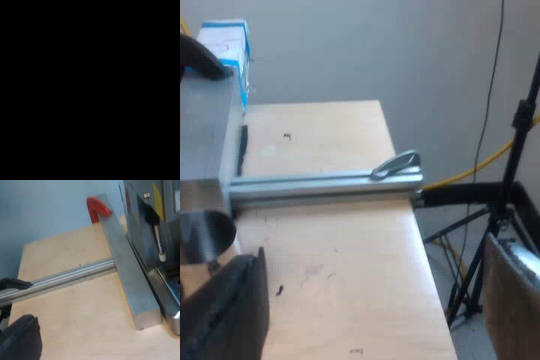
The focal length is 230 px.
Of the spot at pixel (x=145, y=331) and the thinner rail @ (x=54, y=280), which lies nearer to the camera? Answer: The spot at pixel (x=145, y=331).
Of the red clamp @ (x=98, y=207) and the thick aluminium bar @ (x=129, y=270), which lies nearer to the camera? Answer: The thick aluminium bar.
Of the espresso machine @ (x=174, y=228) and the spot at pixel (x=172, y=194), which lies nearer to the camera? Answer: The spot at pixel (x=172, y=194).
